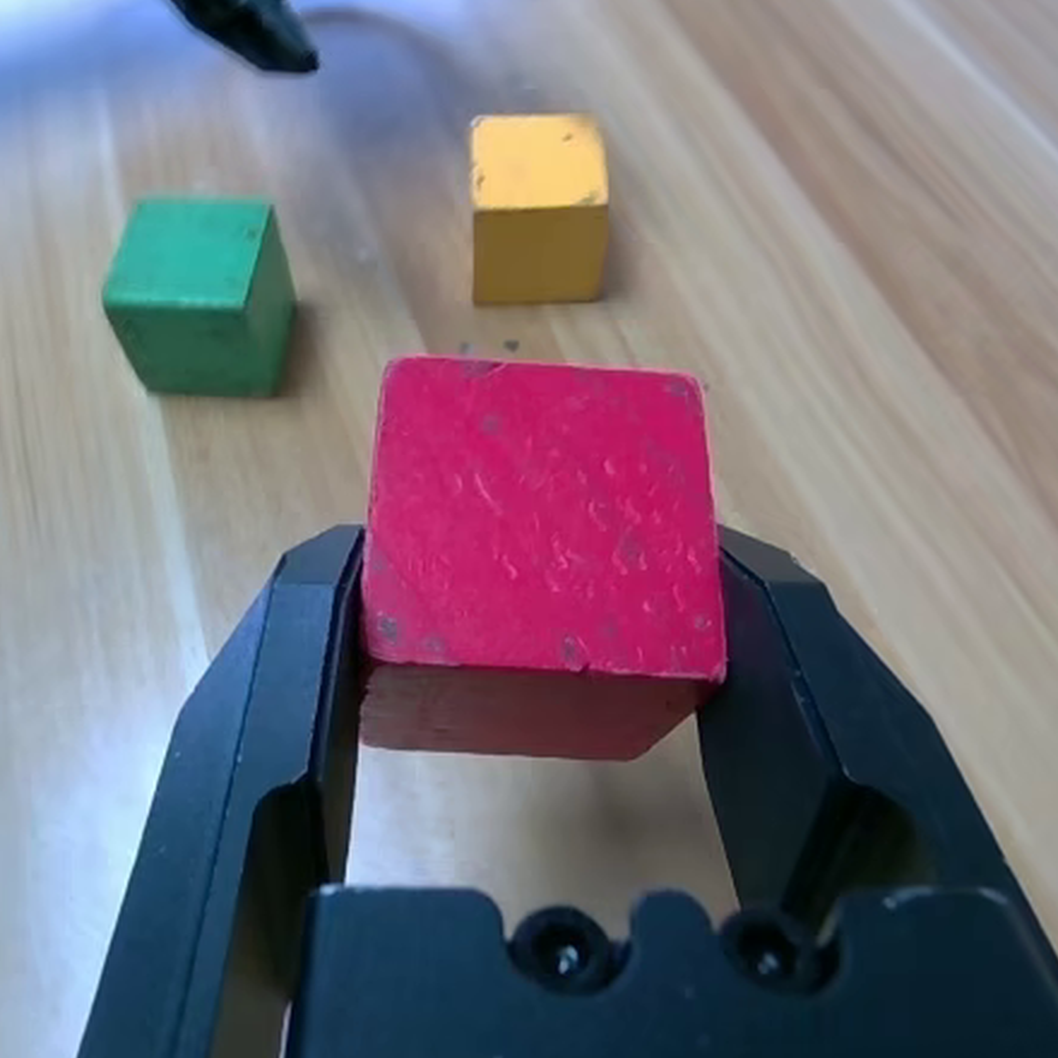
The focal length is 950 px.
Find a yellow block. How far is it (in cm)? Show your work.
Location: (537, 164)
Edge pixels: (539, 116), (539, 301)
Size in pixels = 301 - 116 = 185 px
Actual size ~ 5.2 cm
Depth = focal length * actual size / size in pixels = 950 * 5.2 / 185 = 26.7 cm
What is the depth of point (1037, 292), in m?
0.276
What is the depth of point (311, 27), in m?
0.358
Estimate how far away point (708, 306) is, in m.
0.280
